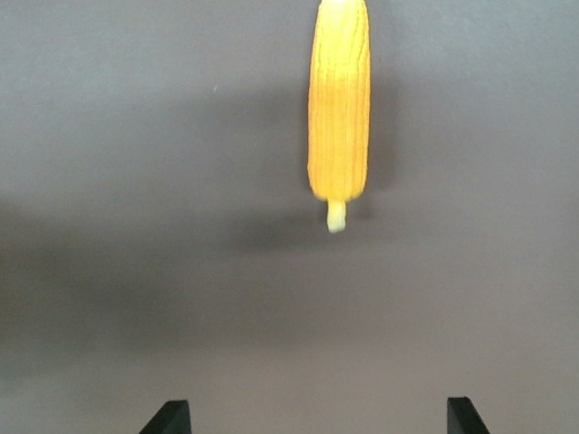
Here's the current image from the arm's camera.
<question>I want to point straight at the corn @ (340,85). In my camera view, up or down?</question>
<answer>up</answer>
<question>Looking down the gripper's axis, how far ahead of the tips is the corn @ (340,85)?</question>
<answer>7.0 in</answer>
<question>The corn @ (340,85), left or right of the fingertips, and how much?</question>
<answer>0.2 in to the right</answer>
